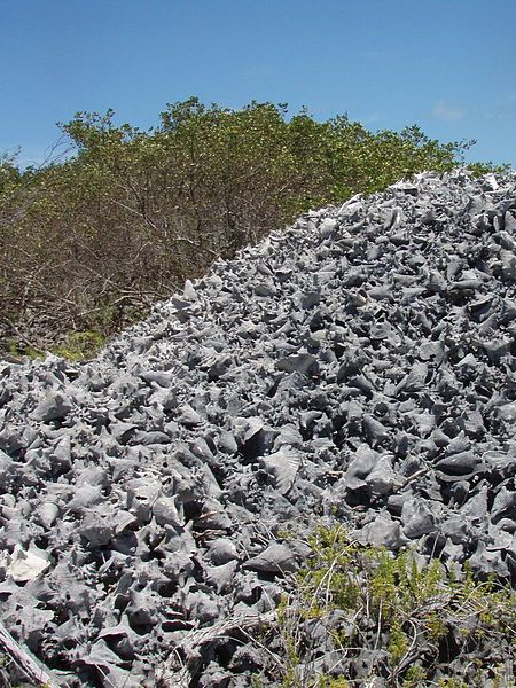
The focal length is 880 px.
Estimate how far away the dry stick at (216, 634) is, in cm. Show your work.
Endpoints: (163, 670), (274, 611)
Physical span: about 33.9 cm
Span in pixels = sqrt((274 - 163)^2 + (670 - 611)^2) = 126 px
Distance = focal length * physical span / span in pixels = 880 * 33.9 / 126 = 236.8 cm
